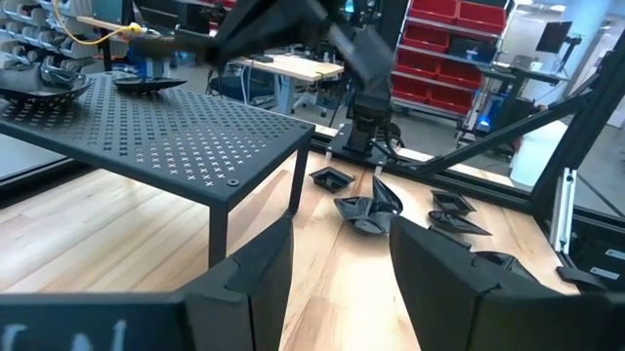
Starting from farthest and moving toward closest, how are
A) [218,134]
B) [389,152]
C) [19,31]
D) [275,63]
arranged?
[19,31], [275,63], [389,152], [218,134]

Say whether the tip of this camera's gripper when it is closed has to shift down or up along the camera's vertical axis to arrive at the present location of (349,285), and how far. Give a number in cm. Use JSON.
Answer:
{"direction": "down", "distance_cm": 10.4}

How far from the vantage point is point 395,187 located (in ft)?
2.00

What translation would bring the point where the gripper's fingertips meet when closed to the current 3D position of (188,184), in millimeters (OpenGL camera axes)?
(-104, 15, -125)

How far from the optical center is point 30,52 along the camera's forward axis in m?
2.53

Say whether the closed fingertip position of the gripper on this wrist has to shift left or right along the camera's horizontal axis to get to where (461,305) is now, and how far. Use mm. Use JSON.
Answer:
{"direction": "right", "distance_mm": 20}

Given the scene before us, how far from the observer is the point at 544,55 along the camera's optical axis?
3.39 m

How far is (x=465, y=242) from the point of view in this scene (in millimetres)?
487

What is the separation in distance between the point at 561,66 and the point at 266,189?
4.12 m

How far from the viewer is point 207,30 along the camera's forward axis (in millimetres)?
2604

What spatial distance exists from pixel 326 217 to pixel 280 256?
0.40m

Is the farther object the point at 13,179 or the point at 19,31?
the point at 19,31

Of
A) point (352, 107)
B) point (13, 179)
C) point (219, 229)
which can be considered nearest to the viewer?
point (219, 229)

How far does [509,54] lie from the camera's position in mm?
3523

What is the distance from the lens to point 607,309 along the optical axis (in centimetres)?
3.6

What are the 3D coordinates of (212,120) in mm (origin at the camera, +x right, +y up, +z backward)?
(-117, 67, -361)

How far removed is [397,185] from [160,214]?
0.42 metres

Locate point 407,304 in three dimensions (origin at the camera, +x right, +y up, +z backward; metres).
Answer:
(0.027, -0.036, -0.090)

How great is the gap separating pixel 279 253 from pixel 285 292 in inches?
0.73

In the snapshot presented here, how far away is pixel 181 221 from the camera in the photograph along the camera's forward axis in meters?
0.41

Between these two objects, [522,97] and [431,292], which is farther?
[522,97]

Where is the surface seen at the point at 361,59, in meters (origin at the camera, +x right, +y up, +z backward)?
(0.031, 0.080, -0.212)

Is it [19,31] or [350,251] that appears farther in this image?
[19,31]

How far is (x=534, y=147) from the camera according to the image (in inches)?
115.52

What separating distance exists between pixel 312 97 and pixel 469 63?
186.8 cm

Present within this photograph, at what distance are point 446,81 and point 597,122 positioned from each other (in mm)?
3628

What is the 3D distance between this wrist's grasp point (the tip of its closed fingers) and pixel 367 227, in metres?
0.34
